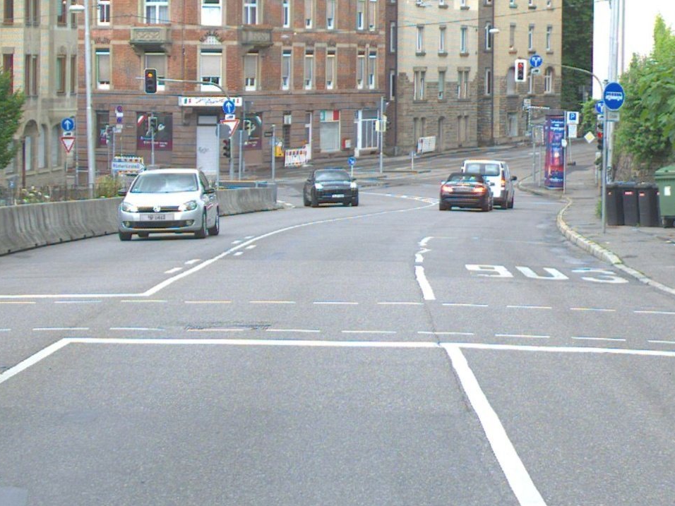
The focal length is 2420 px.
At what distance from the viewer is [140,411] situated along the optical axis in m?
15.4

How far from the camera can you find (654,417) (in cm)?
1563

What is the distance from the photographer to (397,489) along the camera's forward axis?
12007 millimetres

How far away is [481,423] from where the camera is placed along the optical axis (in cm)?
1493

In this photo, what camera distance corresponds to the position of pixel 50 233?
4609cm

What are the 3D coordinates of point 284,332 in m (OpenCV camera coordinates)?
(-0.50, 0.75, 22.92)

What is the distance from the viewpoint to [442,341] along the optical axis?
21779 mm

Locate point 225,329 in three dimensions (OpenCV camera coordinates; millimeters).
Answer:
(-1060, 727, 23047)

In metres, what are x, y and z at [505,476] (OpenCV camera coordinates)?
(0.86, 1.14, 12.38)

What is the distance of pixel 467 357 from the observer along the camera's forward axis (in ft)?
66.0

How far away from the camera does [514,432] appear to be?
14.6 meters

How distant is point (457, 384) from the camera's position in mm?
17431
